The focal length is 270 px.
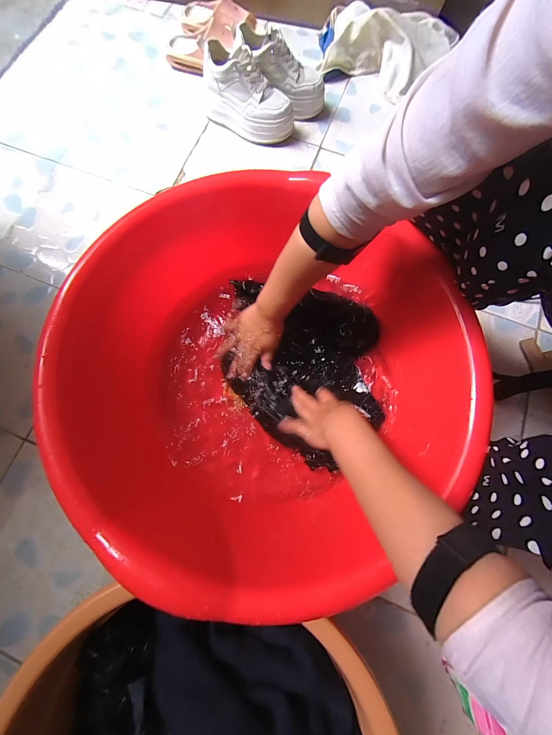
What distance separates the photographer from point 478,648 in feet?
0.57

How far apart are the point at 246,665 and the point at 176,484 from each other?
0.24 meters

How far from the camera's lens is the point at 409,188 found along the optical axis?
21.3cm

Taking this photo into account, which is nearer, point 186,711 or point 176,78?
point 186,711

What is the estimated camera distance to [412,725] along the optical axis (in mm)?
465

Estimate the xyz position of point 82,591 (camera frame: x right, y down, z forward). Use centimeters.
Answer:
(-33.7, 38.2, 46.8)

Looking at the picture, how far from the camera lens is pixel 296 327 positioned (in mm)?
494

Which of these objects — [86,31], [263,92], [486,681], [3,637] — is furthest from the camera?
[86,31]

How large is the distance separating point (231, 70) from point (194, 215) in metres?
0.45

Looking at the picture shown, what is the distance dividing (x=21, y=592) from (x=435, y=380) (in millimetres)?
764

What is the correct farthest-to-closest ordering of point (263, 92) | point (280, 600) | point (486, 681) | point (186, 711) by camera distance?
1. point (263, 92)
2. point (186, 711)
3. point (280, 600)
4. point (486, 681)

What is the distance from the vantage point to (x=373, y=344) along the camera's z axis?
519 mm

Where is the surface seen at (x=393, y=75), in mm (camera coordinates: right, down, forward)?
(323, -813, 695)

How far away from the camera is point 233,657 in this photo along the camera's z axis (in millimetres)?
361

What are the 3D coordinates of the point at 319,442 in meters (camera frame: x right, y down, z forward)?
(0.059, 0.103, 0.389)

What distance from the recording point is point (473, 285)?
30.0 cm

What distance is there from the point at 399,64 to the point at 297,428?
3.288ft

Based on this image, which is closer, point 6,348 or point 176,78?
point 6,348

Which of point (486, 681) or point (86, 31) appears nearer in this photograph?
point (486, 681)

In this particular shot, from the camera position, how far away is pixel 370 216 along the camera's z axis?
27.0 centimetres

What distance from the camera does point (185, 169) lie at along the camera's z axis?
2.051 ft

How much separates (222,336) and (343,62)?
0.86 meters

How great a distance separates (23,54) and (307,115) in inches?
32.88
